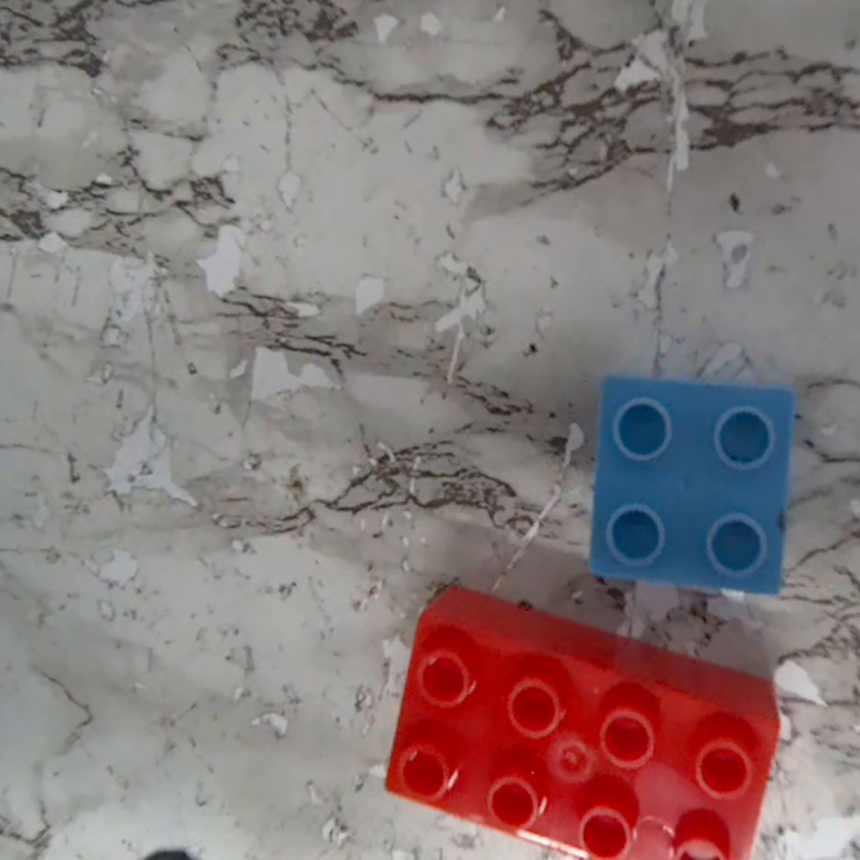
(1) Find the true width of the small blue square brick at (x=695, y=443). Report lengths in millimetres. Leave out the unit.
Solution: 31
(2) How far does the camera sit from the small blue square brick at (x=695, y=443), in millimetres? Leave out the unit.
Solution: 142
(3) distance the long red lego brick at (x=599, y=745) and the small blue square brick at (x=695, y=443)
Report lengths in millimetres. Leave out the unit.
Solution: 51
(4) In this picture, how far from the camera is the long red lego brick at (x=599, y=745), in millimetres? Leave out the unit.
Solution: 148
